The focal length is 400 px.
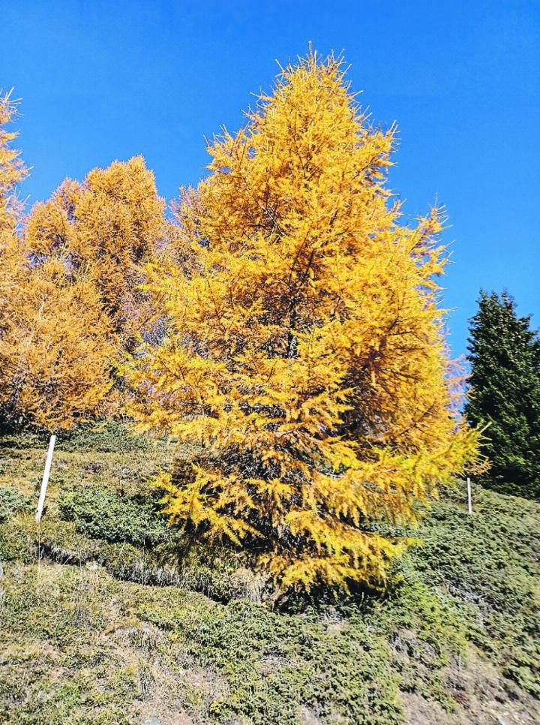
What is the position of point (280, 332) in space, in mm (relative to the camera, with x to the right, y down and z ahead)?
(136, -409, 5383)

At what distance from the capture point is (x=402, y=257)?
4.62 m

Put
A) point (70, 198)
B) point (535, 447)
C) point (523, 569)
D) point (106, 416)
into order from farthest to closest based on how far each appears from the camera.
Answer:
point (70, 198) > point (106, 416) > point (535, 447) > point (523, 569)

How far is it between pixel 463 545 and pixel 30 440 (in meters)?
10.9

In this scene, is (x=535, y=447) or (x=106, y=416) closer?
(x=535, y=447)

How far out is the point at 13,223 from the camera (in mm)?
8039

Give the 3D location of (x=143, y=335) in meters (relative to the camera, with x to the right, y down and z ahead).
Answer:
(-5.09, -1.07, 16.11)

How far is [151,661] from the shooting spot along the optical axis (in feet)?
12.1

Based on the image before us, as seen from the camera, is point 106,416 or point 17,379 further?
point 106,416

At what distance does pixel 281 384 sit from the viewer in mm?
4441

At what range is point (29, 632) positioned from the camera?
3752mm

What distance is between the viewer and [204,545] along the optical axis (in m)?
5.27

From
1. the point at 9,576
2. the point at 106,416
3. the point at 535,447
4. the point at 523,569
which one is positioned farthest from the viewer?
the point at 106,416

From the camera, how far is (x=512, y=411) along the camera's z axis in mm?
11414

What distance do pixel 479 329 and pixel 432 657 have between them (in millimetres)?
10982

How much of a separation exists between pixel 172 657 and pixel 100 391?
393 inches

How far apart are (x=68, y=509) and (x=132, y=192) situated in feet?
55.1

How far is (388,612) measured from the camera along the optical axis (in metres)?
4.60

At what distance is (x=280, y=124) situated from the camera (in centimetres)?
582

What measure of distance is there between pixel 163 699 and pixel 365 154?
6.46m

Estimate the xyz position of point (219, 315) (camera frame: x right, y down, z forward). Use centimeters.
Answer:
(-65, -60, 516)

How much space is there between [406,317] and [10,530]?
5575 mm

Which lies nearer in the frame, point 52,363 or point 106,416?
point 52,363
